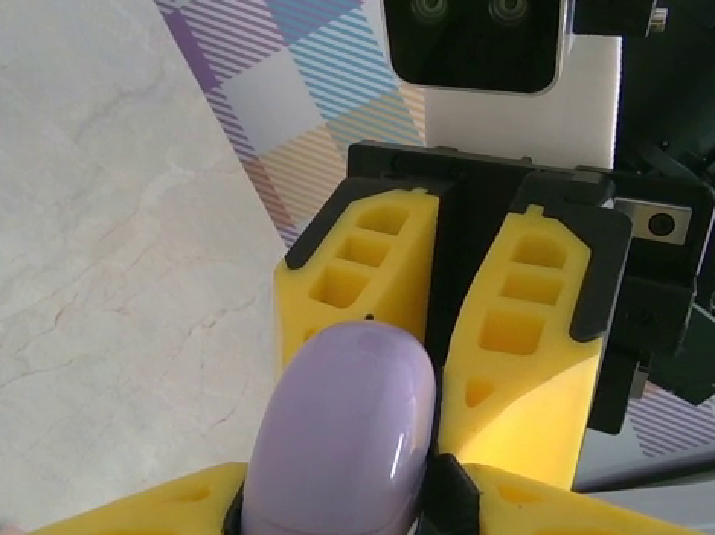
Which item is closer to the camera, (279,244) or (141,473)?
(141,473)

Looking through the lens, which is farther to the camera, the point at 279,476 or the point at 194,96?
the point at 194,96

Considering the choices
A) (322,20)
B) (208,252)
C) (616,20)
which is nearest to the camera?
(616,20)

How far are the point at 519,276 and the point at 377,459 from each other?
0.058m

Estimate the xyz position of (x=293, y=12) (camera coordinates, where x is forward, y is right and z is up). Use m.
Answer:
(0.616, -0.066, 0.263)

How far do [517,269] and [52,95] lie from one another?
37.7 centimetres

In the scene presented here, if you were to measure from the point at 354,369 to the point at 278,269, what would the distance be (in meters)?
0.053

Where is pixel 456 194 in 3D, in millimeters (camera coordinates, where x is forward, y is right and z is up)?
(152, 25, 19)

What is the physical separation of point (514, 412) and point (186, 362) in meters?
0.357

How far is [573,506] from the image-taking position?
0.072m

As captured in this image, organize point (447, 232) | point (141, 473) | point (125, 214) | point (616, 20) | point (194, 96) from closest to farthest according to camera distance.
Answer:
point (616, 20) → point (447, 232) → point (141, 473) → point (125, 214) → point (194, 96)

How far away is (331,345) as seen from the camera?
0.081m

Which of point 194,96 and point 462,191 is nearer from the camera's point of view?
point 462,191

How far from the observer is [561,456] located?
107mm

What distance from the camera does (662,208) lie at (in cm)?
15.1

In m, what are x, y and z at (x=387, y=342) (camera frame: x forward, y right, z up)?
(0.082, 0.004, -0.010)

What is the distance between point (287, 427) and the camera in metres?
0.073

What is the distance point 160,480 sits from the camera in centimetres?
35.8

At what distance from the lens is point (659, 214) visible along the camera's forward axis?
0.152m

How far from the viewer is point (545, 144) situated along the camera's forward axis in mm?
163

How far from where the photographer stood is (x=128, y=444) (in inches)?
13.60

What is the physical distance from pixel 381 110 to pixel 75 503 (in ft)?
1.552

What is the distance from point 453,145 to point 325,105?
1.630ft
